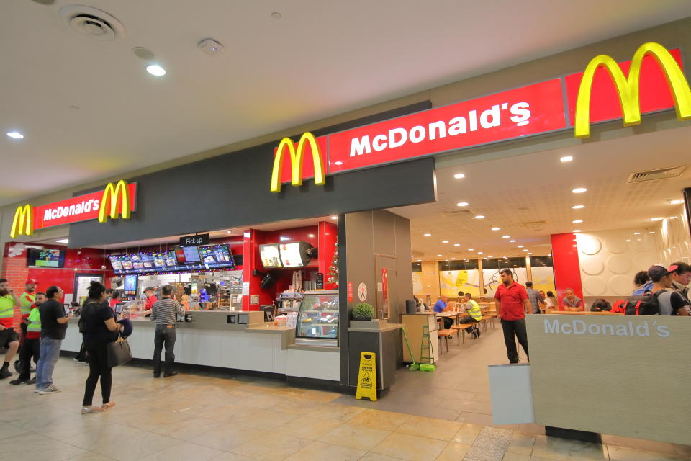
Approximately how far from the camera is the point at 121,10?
3.29 m

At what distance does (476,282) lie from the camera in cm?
2061

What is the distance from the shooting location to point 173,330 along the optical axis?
265 inches

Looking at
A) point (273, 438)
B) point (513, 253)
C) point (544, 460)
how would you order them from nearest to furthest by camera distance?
point (544, 460) < point (273, 438) < point (513, 253)

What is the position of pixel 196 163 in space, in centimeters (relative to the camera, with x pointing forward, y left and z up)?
(658, 265, 118)

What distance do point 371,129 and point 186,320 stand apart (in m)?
4.96

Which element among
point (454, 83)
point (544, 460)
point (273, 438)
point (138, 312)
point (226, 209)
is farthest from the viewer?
point (138, 312)

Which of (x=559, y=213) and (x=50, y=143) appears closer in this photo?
(x=50, y=143)

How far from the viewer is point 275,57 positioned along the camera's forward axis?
4.00 meters

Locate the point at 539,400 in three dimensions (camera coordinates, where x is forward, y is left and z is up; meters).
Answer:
(3.59, -1.88, -1.65)

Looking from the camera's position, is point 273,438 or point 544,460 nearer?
point 544,460

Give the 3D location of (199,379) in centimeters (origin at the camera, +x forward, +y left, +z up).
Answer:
(633, 249, -254)

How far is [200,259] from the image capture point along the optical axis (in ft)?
33.5

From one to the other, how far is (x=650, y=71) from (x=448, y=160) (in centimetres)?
197

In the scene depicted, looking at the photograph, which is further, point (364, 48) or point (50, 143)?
point (50, 143)

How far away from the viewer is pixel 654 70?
11.2 feet

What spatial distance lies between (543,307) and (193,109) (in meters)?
14.3

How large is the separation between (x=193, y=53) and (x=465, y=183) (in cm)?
380

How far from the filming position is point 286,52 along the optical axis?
12.9 feet

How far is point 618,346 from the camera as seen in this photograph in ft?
11.0

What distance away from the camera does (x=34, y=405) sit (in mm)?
4969

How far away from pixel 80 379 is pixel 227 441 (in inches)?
176

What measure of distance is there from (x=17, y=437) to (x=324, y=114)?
204 inches
